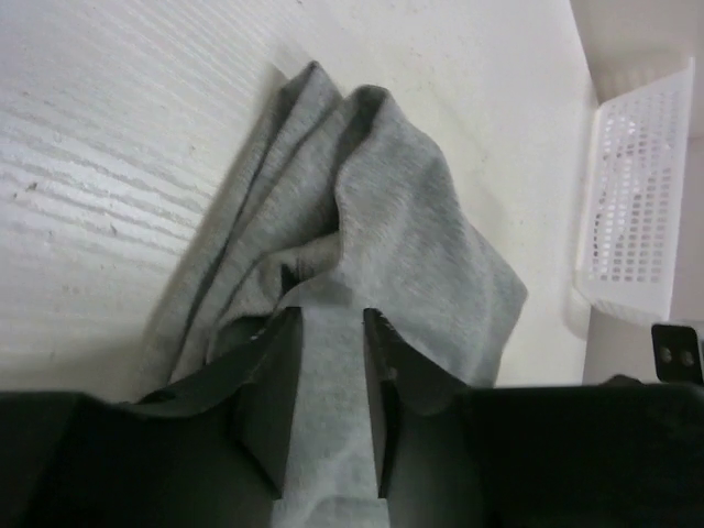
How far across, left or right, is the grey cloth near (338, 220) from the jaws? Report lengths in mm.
Maybe 3mm right.
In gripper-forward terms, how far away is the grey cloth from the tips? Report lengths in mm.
34mm forward.
